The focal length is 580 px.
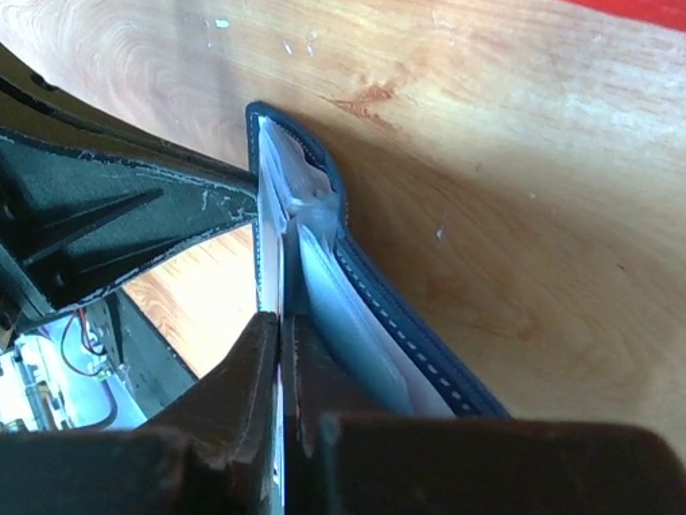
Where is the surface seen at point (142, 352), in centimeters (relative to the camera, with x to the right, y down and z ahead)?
(-15.0, 7.1, 41.7)

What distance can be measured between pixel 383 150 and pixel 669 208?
70 millimetres

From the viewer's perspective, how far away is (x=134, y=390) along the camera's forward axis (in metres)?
0.464

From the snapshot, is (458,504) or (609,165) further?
(609,165)

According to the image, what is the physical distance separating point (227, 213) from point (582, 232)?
113mm

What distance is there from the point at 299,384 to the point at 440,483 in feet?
0.203

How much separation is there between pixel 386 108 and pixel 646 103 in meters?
0.063

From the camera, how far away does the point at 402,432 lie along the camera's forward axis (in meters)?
0.034

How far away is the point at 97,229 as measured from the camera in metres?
0.184

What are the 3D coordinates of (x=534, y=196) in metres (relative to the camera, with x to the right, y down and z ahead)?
(0.040, -0.013, 0.126)

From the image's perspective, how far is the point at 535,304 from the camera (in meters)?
0.135

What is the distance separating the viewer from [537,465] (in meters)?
0.034

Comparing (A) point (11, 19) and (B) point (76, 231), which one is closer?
(B) point (76, 231)

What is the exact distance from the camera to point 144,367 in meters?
0.423

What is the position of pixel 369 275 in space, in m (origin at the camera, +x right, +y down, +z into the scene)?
(0.005, 0.004, 0.118)

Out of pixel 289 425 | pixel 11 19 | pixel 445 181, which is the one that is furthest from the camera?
pixel 11 19

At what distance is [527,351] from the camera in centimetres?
14.2

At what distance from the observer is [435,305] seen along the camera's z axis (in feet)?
0.528

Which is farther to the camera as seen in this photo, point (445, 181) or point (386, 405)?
point (445, 181)

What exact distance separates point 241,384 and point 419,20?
3.57 inches

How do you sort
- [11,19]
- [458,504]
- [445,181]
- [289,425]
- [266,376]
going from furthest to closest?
[11,19]
[445,181]
[266,376]
[289,425]
[458,504]

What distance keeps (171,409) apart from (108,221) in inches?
4.54

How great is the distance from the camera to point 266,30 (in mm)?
177
